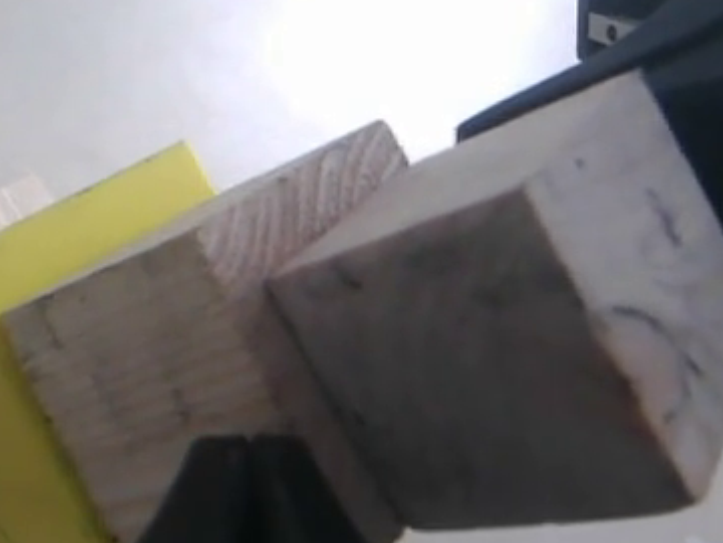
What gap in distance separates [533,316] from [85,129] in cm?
27.4

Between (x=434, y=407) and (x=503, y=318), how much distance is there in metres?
0.017

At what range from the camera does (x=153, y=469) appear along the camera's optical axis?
14.3cm

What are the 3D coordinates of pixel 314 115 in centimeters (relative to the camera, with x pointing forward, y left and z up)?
(44.8, 2.1, 7.1)

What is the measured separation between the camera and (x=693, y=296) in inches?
4.77

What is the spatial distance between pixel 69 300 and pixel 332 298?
41mm

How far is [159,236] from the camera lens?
13.7cm

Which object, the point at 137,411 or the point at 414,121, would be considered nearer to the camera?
the point at 137,411

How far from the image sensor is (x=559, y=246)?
104 millimetres

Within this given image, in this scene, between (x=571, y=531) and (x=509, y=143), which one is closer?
(x=509, y=143)

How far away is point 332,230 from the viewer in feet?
0.439

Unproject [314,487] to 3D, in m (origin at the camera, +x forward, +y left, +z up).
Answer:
(0.102, 0.005, -0.022)

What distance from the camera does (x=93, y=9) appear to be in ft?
1.200

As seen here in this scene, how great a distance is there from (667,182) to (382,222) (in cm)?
3.5

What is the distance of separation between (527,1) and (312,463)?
567mm

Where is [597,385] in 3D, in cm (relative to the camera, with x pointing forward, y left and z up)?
(10.8, -2.4, -1.2)

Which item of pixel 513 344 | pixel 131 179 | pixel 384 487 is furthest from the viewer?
pixel 131 179

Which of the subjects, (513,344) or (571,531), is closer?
(513,344)

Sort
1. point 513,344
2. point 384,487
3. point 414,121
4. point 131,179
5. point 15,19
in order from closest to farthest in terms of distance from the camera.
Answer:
point 513,344 < point 384,487 < point 131,179 < point 15,19 < point 414,121

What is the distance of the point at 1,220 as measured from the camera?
22.3 centimetres

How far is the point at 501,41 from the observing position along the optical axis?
59.4 cm

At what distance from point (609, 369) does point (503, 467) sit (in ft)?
0.067

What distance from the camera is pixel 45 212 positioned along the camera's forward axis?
16.3cm
